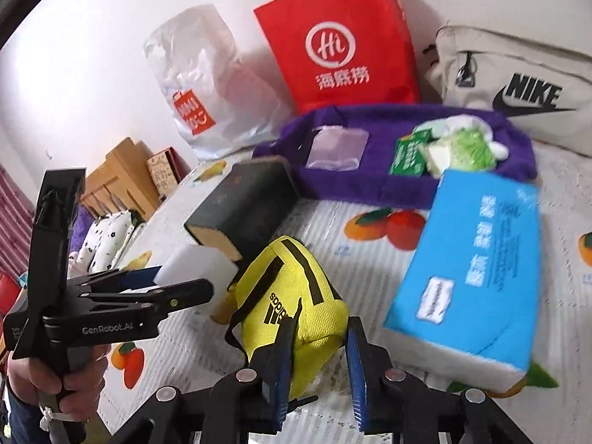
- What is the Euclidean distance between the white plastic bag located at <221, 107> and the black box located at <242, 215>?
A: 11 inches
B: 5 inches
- A: 11 inches
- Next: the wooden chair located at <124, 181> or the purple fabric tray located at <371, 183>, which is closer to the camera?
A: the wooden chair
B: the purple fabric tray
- B: the purple fabric tray
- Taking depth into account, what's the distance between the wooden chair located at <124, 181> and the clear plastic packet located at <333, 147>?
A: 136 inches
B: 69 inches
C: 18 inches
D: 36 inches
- D: 36 inches
